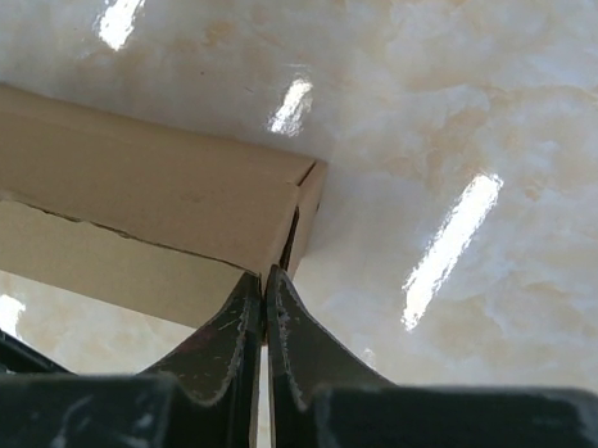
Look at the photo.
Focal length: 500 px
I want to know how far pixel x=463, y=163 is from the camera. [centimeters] approx. 23.8 cm
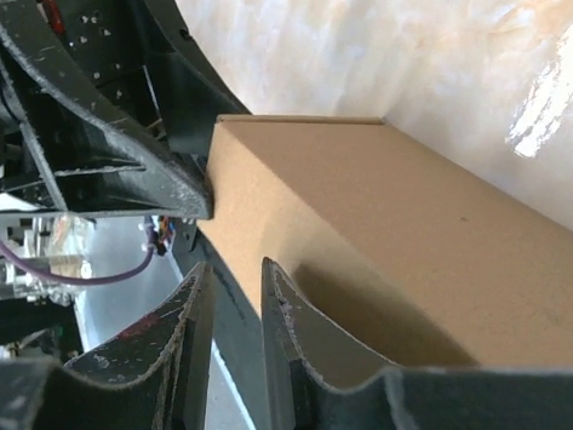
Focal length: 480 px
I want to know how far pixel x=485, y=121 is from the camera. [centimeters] approx. 19.8 cm
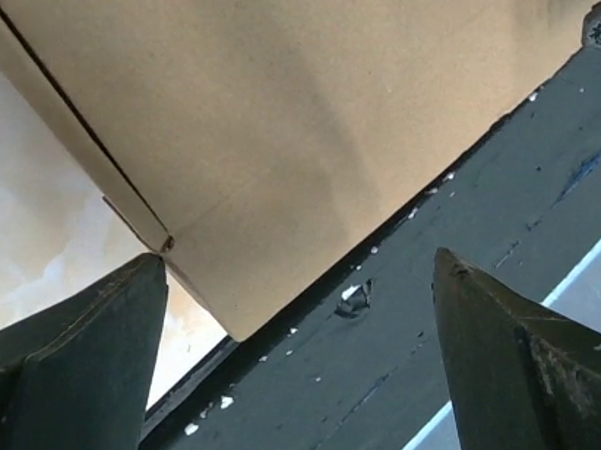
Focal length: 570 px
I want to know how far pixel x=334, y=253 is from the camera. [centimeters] approx. 16.6 cm
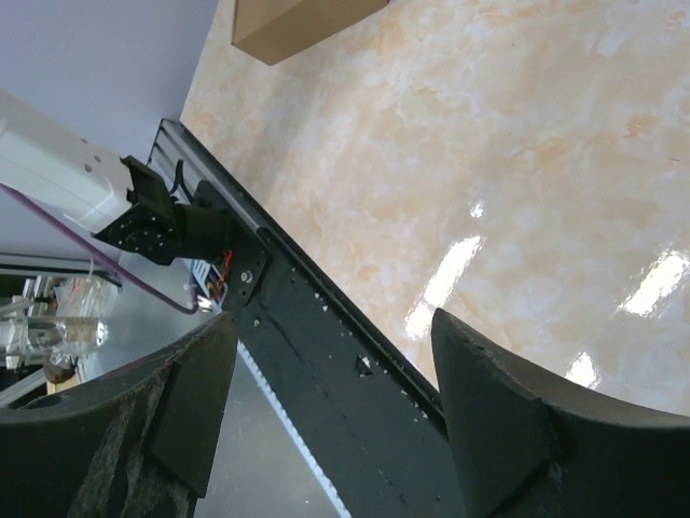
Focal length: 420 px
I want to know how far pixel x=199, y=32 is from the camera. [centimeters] approx. 65.2 cm
